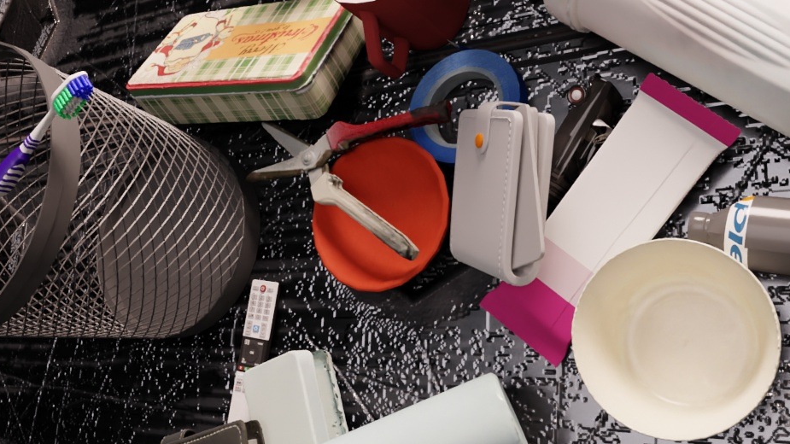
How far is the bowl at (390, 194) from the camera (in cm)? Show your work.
Opposite edges: (380, 138), (380, 291)
Real span ≈ 12.0 cm
Span in pixels = 291 - 138 = 153 px
Focal length ≈ 780 px
Distance from the camera = focal length × real span / span in pixels = 780 × 12.0 / 153 = 61.2 cm
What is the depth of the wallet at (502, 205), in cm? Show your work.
Opposite edges: (512, 101), (497, 278)
Real span ≈ 11.9 cm
Span in pixels = √((512 - 497)² + (278 - 101)²) = 178 px
Distance from the camera = focal length × real span / span in pixels = 780 × 11.9 / 178 = 52.1 cm
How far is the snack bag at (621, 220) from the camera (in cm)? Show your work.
Opposite edges: (697, 101), (515, 335)
Real span ≈ 19.9 cm
Span in pixels = √((697 - 515)² + (335 - 101)²) = 296 px
Distance from the camera = focal length × real span / span in pixels = 780 × 19.9 / 296 = 52.4 cm
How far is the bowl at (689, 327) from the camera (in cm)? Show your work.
Opposite edges: (571, 339), (781, 339)
Real span ≈ 12.7 cm
Span in pixels = 781 - 571 = 210 px
Distance from the camera = focal length × real span / span in pixels = 780 × 12.7 / 210 = 47.2 cm
